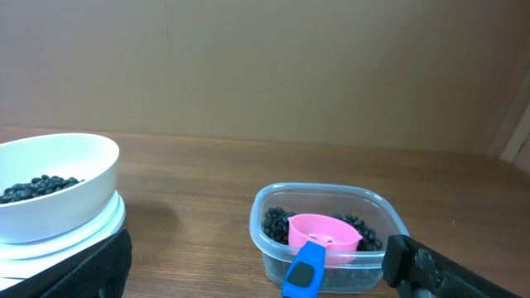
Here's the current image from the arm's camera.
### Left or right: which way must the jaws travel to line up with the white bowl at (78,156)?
Left

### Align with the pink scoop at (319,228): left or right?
Right

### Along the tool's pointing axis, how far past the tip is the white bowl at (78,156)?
0.263 m

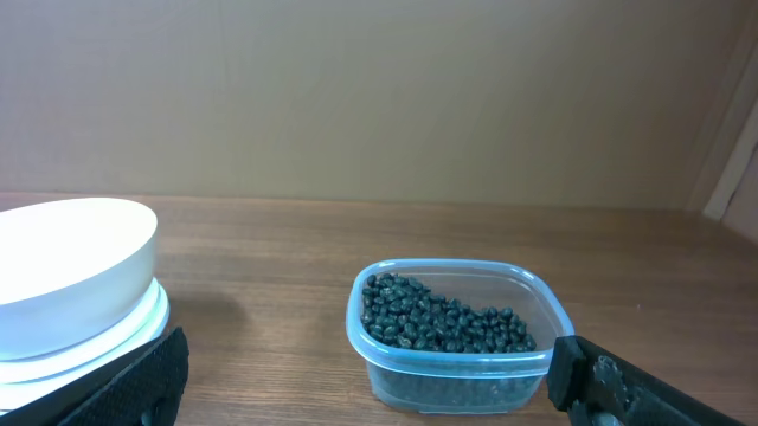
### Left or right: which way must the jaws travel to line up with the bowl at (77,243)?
Left

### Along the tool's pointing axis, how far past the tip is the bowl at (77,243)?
0.245 m

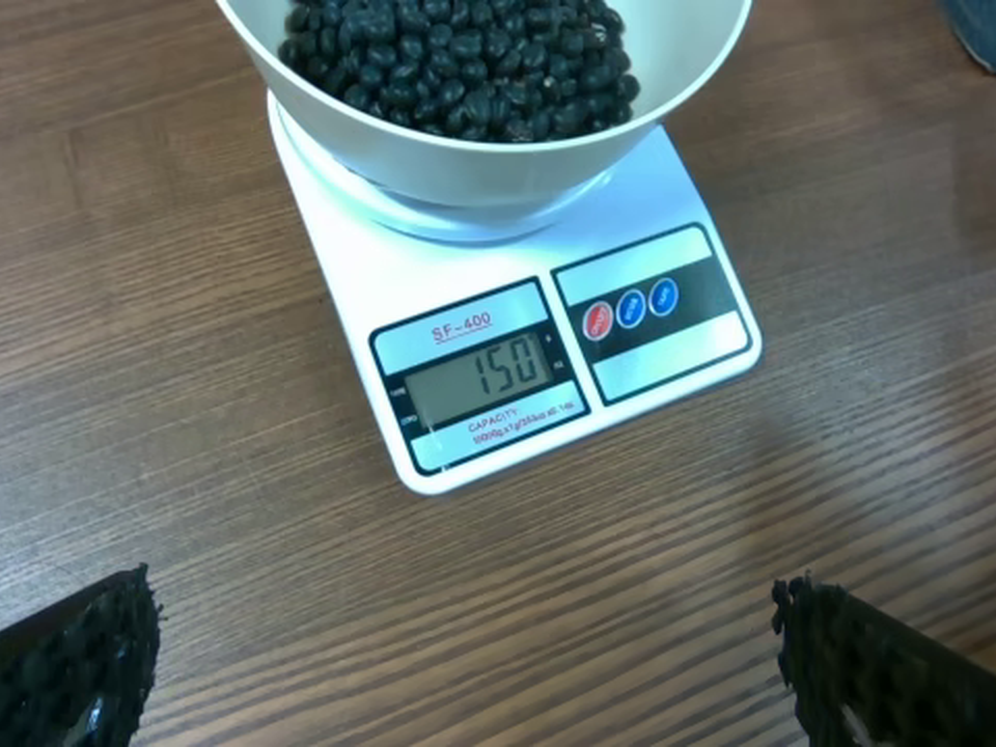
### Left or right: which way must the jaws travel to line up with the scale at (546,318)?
Right

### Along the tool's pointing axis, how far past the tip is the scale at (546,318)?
0.165 m

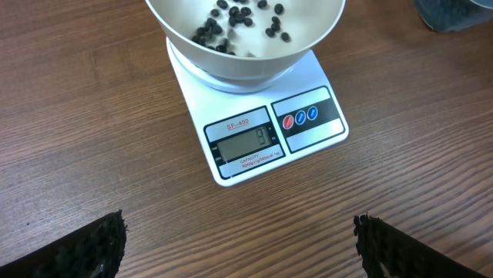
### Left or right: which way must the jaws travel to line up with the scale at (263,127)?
Right

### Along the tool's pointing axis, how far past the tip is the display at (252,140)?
0.151 m

